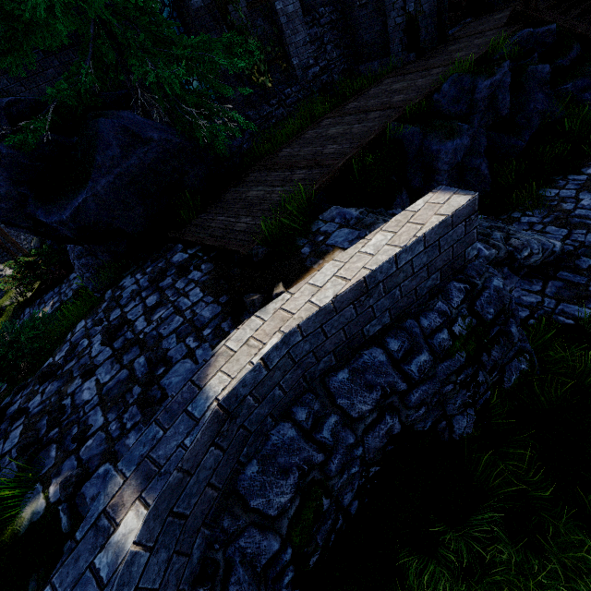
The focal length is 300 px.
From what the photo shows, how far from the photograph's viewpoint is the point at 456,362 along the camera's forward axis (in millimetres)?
3004

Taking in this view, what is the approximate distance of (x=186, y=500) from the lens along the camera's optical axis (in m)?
1.96

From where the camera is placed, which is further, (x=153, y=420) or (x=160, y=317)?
(x=160, y=317)

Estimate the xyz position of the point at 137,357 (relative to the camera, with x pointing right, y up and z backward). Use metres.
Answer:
(-2.07, -0.82, -3.87)

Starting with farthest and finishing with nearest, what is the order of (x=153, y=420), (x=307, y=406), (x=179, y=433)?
(x=307, y=406) → (x=153, y=420) → (x=179, y=433)

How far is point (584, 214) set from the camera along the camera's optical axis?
18.0 ft

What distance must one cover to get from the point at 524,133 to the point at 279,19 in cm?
835

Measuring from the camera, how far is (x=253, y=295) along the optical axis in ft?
12.2

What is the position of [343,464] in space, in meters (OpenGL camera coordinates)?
(0.47, -1.63, -2.84)

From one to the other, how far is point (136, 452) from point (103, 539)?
47 centimetres

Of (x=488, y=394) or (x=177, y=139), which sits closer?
(x=488, y=394)

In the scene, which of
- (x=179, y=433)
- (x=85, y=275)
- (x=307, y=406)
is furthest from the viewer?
(x=85, y=275)

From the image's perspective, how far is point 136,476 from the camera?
1.92 m

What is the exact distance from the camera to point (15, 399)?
455 cm

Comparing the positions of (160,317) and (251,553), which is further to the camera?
(160,317)

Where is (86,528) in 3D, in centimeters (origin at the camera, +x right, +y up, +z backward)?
(-127, -141, -179)

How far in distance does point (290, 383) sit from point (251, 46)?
7.69 m

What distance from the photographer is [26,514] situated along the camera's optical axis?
2.71 meters

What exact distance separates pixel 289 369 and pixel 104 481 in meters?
1.99

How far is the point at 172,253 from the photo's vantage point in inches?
231

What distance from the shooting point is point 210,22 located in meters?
8.67

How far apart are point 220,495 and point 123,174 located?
5474mm

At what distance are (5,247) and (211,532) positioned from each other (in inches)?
987
